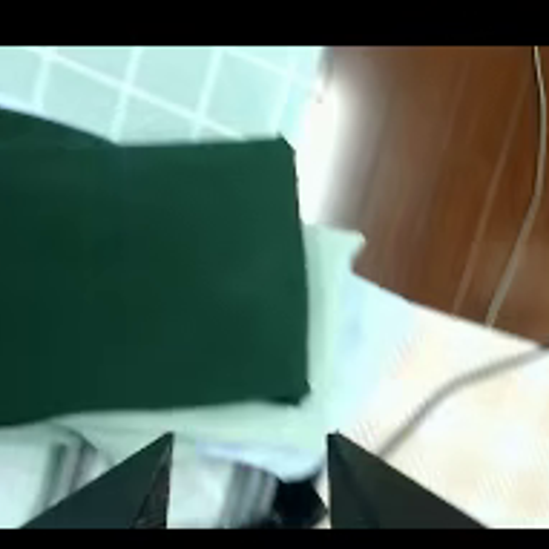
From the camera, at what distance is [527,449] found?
53.0 centimetres

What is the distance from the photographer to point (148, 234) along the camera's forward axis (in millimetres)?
410

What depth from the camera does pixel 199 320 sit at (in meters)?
0.407

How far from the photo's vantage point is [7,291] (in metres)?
0.386

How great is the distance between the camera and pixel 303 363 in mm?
435

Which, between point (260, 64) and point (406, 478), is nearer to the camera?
point (406, 478)

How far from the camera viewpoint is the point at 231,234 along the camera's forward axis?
42.2 cm

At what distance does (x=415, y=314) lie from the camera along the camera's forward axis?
51.5cm

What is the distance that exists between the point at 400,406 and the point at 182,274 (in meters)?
0.209

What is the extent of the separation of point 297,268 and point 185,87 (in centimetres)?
15.5

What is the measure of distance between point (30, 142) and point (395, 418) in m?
0.326

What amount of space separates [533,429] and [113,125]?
0.399 meters

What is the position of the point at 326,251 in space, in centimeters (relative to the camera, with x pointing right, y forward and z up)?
(3.5, 45.0, 1.5)

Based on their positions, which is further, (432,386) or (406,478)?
(432,386)

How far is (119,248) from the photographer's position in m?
0.405

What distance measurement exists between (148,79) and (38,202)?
129 mm

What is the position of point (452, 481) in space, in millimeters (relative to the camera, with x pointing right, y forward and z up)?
(141, 517, -164)

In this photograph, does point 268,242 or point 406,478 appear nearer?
point 406,478

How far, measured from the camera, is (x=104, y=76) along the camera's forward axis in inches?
18.11

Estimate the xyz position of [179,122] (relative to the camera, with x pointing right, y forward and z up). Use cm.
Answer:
(-6.7, 47.4, 10.8)

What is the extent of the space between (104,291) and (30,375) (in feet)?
0.220
